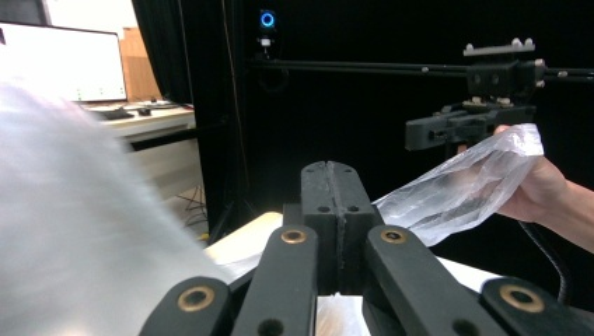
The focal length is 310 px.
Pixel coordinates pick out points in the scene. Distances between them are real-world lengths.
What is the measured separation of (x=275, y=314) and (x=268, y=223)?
66.6cm

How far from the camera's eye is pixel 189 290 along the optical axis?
0.057 m

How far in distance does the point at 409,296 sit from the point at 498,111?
28.8cm

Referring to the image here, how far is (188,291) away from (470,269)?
0.622m

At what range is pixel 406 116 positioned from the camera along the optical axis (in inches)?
41.79

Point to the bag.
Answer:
[463, 185]

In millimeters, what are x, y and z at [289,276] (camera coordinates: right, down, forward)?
(-2, 21, 58)

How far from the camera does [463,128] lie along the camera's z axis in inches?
10.81

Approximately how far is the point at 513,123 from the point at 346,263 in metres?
0.278

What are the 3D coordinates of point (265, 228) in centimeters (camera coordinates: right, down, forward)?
(-7.1, 13.6, 68.2)

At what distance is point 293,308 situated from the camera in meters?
0.050

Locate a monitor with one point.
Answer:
(70,63)

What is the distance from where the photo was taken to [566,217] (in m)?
0.298

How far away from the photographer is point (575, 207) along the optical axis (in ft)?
0.952

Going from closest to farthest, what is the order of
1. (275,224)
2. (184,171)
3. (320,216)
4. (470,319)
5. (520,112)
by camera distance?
(470,319), (320,216), (520,112), (275,224), (184,171)

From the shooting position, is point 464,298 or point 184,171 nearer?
point 464,298

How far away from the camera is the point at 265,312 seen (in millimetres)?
49

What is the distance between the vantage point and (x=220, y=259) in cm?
57.1

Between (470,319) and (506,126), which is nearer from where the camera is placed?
(470,319)
